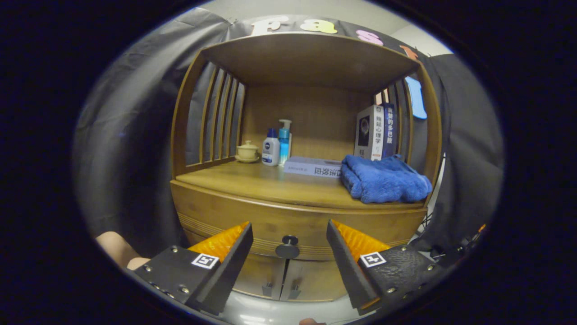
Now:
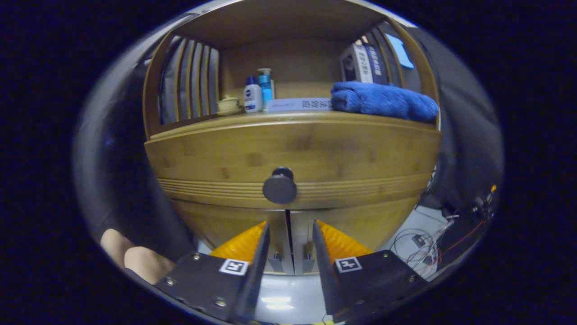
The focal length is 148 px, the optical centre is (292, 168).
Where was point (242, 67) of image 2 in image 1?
[265, 111]
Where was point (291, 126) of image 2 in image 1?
[303, 211]
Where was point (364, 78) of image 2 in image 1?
[375, 148]
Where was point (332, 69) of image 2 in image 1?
[348, 125]
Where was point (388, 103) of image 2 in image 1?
[384, 195]
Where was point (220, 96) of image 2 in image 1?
[240, 136]
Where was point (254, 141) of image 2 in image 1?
[273, 216]
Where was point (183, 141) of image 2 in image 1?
[210, 198]
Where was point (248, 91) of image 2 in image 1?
[267, 144]
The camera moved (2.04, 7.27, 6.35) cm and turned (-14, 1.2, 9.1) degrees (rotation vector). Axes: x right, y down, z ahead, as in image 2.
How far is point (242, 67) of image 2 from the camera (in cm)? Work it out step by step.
In image 1: (265, 111)
Lens distortion: too large to triangulate
Depth ~ 40.4 cm
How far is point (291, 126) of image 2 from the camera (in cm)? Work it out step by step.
In image 1: (303, 211)
Lens distortion: too large to triangulate
Depth ~ 16.1 cm
